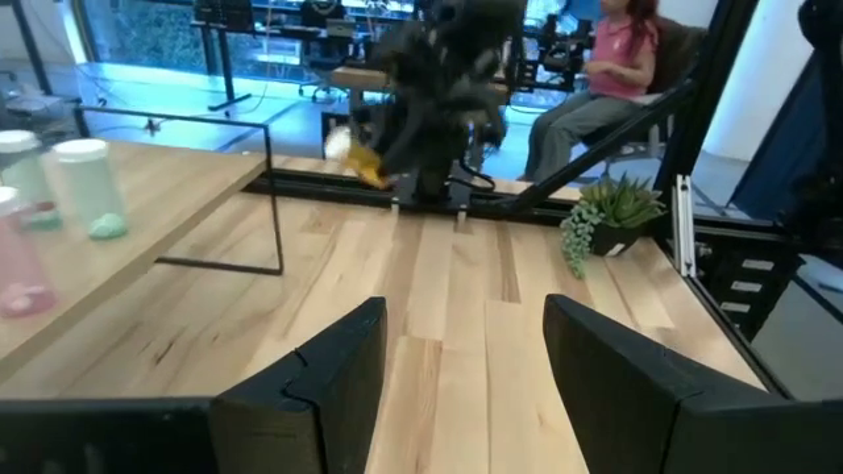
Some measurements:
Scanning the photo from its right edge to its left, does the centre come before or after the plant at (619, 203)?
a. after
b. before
a

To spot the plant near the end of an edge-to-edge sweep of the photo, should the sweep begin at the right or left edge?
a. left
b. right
a

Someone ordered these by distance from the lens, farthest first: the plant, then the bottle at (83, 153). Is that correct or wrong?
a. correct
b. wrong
a

